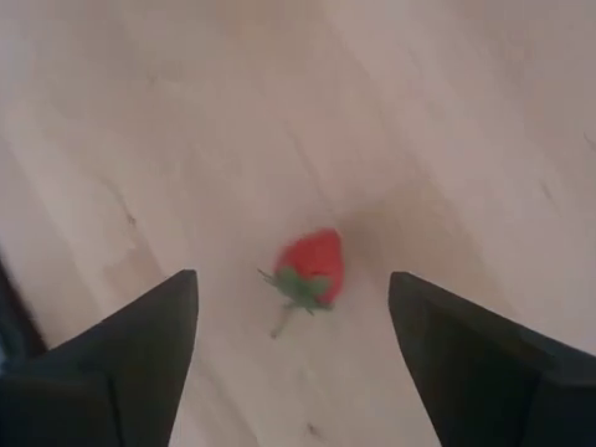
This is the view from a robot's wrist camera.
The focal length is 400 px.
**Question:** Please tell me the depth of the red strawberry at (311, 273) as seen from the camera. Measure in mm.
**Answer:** Approximately 178 mm.

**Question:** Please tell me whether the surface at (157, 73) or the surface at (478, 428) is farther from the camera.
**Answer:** The surface at (157, 73).

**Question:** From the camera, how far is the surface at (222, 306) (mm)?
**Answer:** Approximately 210 mm.

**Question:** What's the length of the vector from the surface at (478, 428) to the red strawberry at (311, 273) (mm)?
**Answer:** Approximately 109 mm.

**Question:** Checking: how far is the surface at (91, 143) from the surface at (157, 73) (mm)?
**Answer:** Approximately 55 mm.

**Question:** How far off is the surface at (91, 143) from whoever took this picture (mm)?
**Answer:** Approximately 217 mm.

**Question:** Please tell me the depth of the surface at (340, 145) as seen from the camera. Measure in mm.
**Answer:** Approximately 195 mm.

